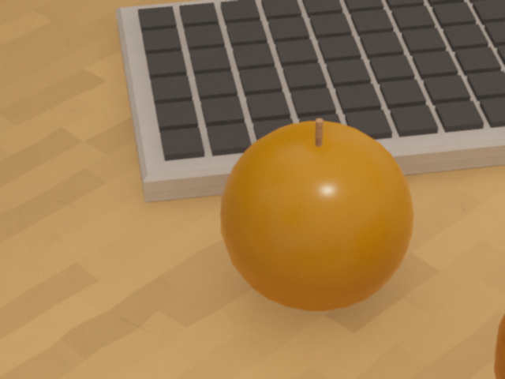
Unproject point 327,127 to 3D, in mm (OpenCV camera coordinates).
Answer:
(26, -22, 482)

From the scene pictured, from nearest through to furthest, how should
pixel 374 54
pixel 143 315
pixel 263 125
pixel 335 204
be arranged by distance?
1. pixel 335 204
2. pixel 143 315
3. pixel 263 125
4. pixel 374 54

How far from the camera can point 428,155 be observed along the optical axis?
553 millimetres

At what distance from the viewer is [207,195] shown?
0.548 m

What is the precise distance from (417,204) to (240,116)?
0.264 ft

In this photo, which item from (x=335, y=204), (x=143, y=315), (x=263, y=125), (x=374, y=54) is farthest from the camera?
(x=374, y=54)

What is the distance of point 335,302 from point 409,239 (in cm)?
3.5

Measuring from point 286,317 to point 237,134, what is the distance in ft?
0.299

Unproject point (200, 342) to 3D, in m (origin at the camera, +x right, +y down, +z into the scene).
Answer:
(-0.018, 0.054, 0.487)

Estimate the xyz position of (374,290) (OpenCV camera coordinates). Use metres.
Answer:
(0.042, 0.035, 0.481)

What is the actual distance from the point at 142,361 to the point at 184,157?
9.8 cm

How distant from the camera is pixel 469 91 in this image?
58.2 cm

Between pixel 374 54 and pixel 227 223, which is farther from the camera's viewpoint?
pixel 374 54

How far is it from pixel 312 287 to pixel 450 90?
0.147 meters

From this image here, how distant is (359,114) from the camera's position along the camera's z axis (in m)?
0.565

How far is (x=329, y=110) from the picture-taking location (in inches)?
22.33

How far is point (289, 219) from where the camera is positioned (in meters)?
0.459

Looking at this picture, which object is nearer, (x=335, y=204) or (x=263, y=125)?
(x=335, y=204)

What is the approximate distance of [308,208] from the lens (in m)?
0.458

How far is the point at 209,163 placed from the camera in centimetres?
54.4

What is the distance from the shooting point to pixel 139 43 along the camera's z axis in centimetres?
61.3

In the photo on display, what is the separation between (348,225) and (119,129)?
0.159 m
